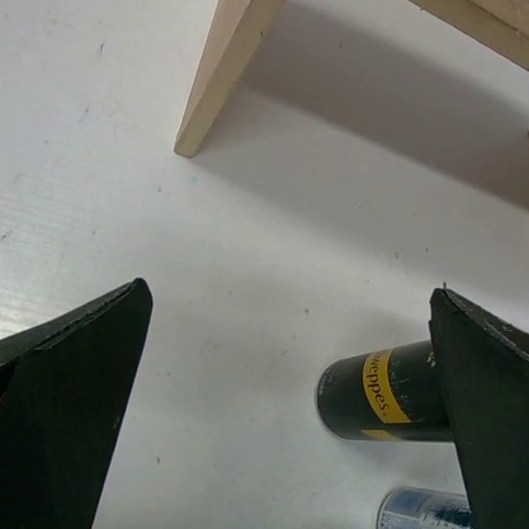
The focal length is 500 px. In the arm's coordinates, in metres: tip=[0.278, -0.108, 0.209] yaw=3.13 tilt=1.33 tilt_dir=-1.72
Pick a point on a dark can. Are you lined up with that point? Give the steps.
Dark can: pixel (381, 393)
Where the gripper would land if lowered vertically: (146, 375)
Error right in the picture ~ 0.115 m
Error up in the picture ~ -0.012 m
Picture right, in the arm's axes = (cos(yaw), sin(yaw)) = (cos(3.13), sin(3.13)) = (-1.000, 0.012)
Picture up, in the arm's axes = (-sin(yaw), cos(yaw)) = (-0.012, -1.000)
Move = error right * picture right + error up * picture up = 0.115 * (-1.000, 0.012) + (-0.012) * (-0.012, -1.000) = (-0.115, 0.013) m
Goal = tip + move = (0.278, -0.108) + (-0.115, 0.013) = (0.163, -0.095) m
Length of the move = sqrt((-0.115)**2 + 0.013**2) = 0.116 m
Lined up (within 0.02 m)? 0.116 >= 0.02, so no
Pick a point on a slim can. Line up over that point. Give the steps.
Slim can: pixel (412, 513)
Where the gripper would land if lowered vertically: (146, 375)
Error right in the picture ~ 0.176 m
Error up in the picture ~ -0.079 m
Picture right, in the arm's axes = (cos(yaw), sin(yaw)) = (cos(3.13), sin(3.13)) = (-1.000, 0.012)
Picture up, in the arm's axes = (-sin(yaw), cos(yaw)) = (-0.012, -1.000)
Move = error right * picture right + error up * picture up = 0.176 * (-1.000, 0.012) + (-0.079) * (-0.012, -1.000) = (-0.175, 0.081) m
Goal = tip + move = (0.278, -0.108) + (-0.175, 0.081) = (0.103, -0.027) m
Length of the move = sqrt((-0.175)**2 + 0.081**2) = 0.193 m
Lined up already (within 0.02 m)? 0.193 >= 0.02, so no
